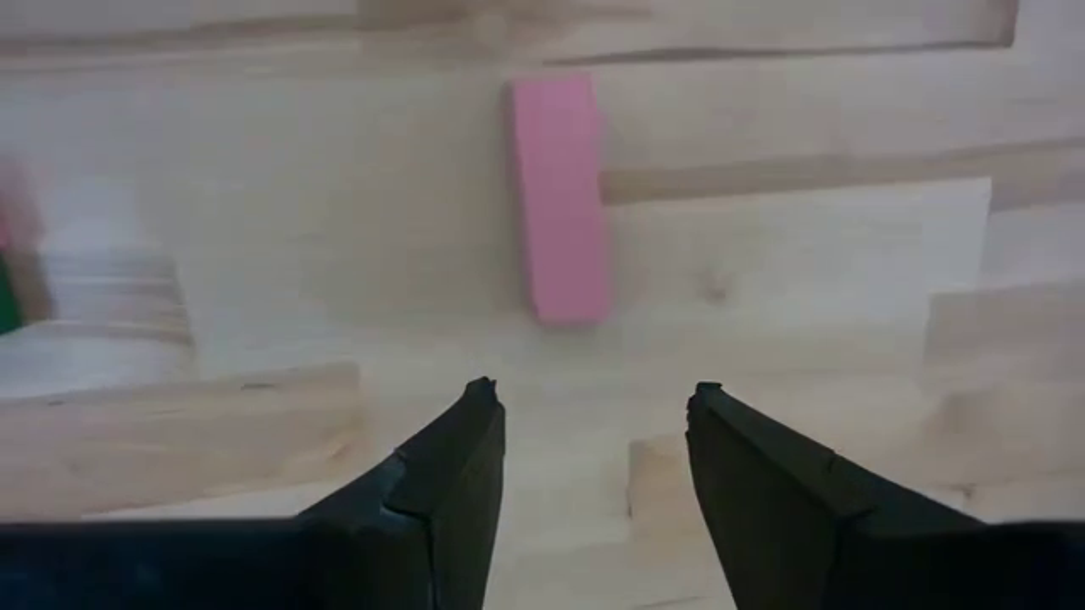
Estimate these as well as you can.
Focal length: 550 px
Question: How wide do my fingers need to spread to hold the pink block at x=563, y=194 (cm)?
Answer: Roughly 2.7cm.

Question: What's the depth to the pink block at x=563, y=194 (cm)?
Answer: I'd estimate 17.8cm.

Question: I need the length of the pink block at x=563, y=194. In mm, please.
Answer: Roughly 79mm at its longest.

